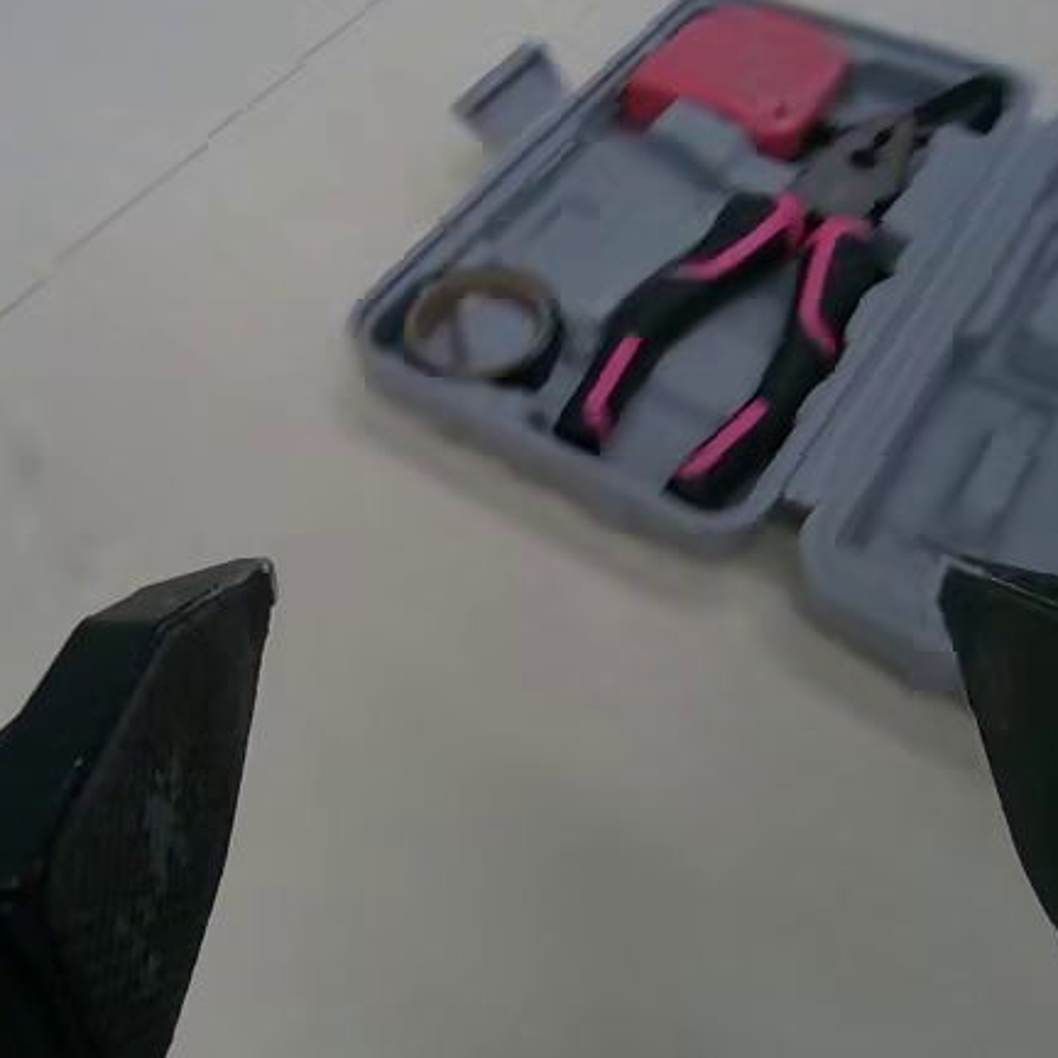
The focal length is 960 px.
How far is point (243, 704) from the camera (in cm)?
9.1
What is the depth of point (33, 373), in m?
0.280
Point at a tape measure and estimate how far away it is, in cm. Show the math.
Location: (740, 77)
Edge pixels: (650, 53), (834, 98)
Apparent size = √((834 − 650)² + (98 − 53)²) = 189 px
Actual size ≈ 6.0 cm
Distance from the camera = focal length × actual size ÷ apparent size = 960 × 6.0 ÷ 189 = 30.5 cm
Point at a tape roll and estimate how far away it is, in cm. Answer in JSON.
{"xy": [478, 319], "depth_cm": 25.6}
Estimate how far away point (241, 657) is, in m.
0.090
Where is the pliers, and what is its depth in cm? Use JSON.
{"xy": [816, 300], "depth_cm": 24.4}
